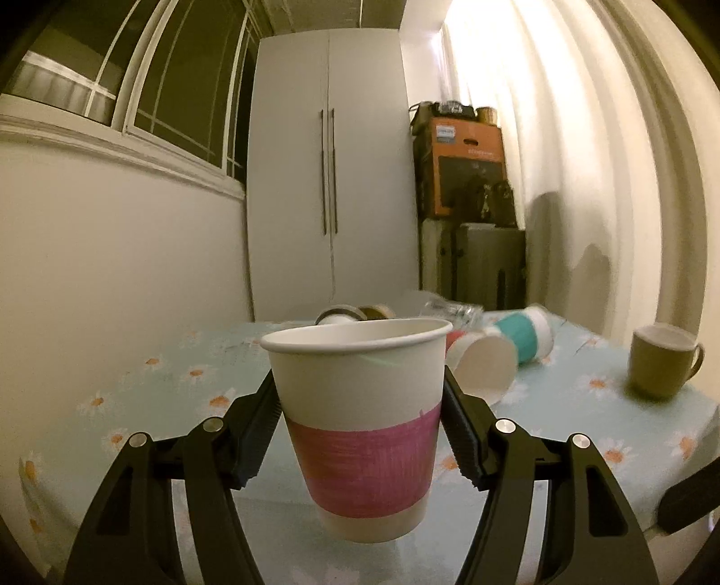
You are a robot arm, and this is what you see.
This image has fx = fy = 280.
The distance from the camera to the spot at pixel <261, 470> is 6.6 inches.
From the viewpoint of this photo, the table located at <153, 396> is 9.9 inches away.
The pink cup located at <360, 423> is at a depth of 3.0 inches.
In this image, the depth of the orange box located at <466, 171> is roughly 48.0 inches.
The real-world distance between the spot at pixel <306, 292> and the table located at <153, 396> is approximately 54.2 inches.
The tall white cupboard located at <329, 180> appears at a camera distance of 58.5 inches.
The spot at pixel <463, 186> is at a depth of 46.7 inches.
Looking at the spot at pixel <137, 352> and the spot at pixel <291, 162>, the camera sits closer to the spot at pixel <137, 352>.
